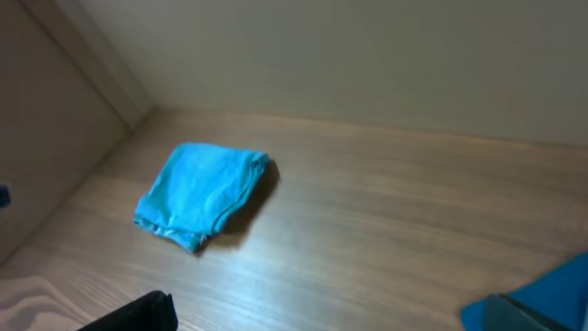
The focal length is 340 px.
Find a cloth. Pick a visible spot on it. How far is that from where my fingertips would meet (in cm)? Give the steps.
Where the fingertips would meet: at (328, 309), depth ≈ 9.5 cm
Cloth: at (208, 177), depth ≈ 73.0 cm
Ahead = object depth - fingertip depth = 73.0 - 9.5 = 63.5 cm
Right of the fingertips ≈ -26.0 cm
Down from the fingertips ≈ -5.1 cm
Straight-line distance = √(ahead² + right² + down²) = √(63.5² + (-26.0)² + (-5.1)²) = 68.8 cm
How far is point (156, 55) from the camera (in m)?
0.843
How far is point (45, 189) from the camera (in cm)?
81.3
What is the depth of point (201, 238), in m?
0.649
